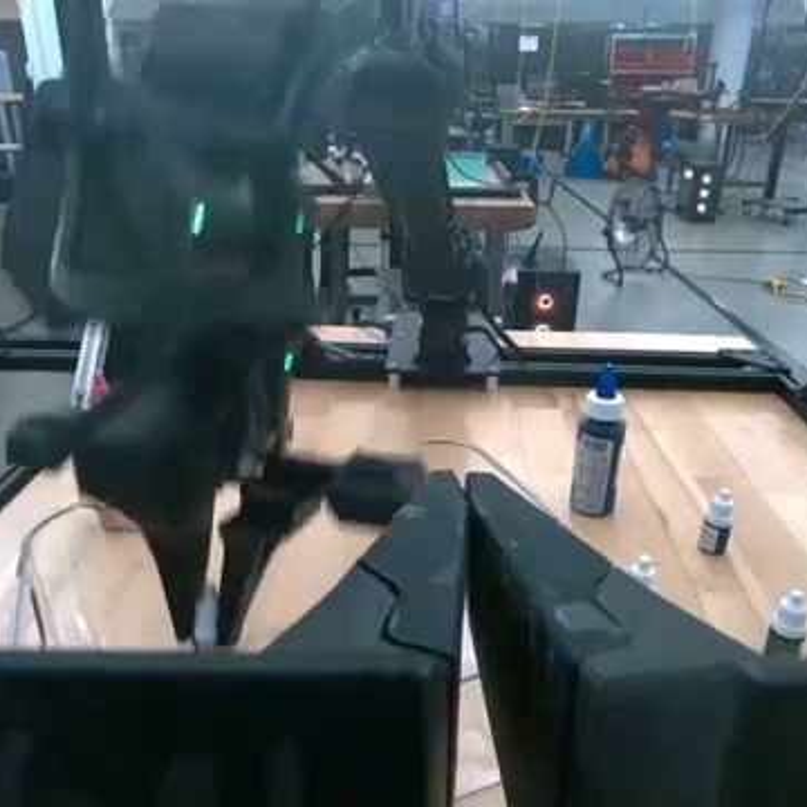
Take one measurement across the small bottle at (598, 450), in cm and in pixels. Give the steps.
Physical size ≈ 11.5 cm
Endpoints: (589, 515), (611, 366)
Apparent size = sqrt((611 - 589)^2 + (515 - 366)^2) = 151 px
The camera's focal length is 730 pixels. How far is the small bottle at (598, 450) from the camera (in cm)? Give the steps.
Depth = focal length * physical size / apparent size = 730 * 11.5 / 151 = 55.6 cm
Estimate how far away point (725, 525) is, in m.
0.509
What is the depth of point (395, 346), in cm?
82.1
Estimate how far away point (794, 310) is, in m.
3.930
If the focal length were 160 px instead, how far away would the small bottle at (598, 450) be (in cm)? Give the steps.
Depth = focal length * physical size / apparent size = 160 * 11.5 / 151 = 12.2 cm
